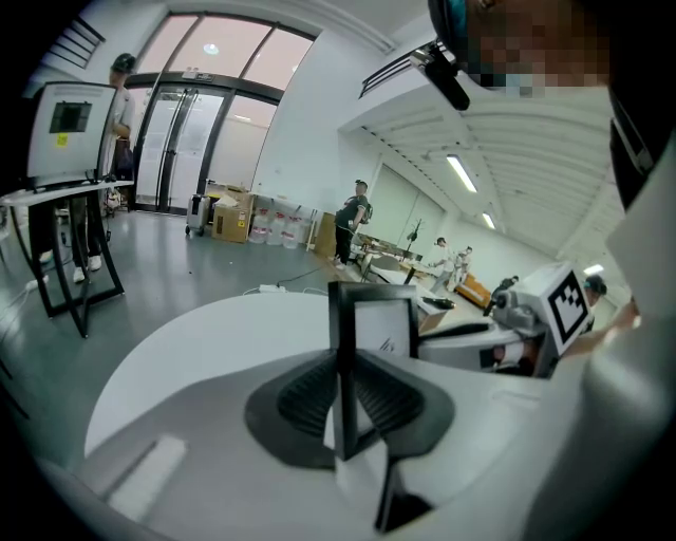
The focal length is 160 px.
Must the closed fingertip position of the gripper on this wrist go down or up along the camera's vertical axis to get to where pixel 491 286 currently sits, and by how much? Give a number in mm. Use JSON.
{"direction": "down", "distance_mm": 474}

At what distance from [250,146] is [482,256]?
6990 mm

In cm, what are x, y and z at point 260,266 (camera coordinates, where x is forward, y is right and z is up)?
(171.8, -95.2, 5.1)

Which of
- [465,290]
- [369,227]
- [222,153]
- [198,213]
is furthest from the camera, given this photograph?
[465,290]

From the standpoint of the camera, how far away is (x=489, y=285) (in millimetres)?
4295

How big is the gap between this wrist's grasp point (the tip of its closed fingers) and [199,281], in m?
1.590

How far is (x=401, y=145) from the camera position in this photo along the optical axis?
8.804 ft

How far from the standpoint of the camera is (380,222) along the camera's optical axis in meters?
4.125

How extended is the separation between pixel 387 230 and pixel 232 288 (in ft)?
13.302

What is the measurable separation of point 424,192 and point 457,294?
3.585 m

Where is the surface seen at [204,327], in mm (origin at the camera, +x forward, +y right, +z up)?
(163, -180, -73)

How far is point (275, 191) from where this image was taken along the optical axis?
2.554 metres

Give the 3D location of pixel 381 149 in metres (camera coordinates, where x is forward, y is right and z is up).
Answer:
(2.970, 0.851, 2.685)

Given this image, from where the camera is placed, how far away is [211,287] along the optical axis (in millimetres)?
1110

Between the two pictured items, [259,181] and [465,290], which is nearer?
[259,181]

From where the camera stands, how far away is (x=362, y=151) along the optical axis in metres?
2.871

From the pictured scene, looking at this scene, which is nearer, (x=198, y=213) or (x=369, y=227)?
(x=198, y=213)

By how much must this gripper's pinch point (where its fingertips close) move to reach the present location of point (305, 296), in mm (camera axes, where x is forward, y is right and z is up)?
(210, -84, 2)

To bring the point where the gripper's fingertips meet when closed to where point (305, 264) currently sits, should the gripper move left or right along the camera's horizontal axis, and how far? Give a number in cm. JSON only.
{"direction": "left", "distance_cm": 52.9}

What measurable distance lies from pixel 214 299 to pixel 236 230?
138.1cm

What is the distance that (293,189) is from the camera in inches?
105.48

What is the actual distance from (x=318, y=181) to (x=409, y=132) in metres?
1.881

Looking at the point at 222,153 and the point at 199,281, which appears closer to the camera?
the point at 199,281

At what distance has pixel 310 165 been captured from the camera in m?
2.600

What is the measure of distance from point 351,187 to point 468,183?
2.335 metres

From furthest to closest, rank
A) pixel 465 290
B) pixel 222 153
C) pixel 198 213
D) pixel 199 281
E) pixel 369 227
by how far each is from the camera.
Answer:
pixel 465 290, pixel 369 227, pixel 222 153, pixel 198 213, pixel 199 281

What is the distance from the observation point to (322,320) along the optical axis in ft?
0.930
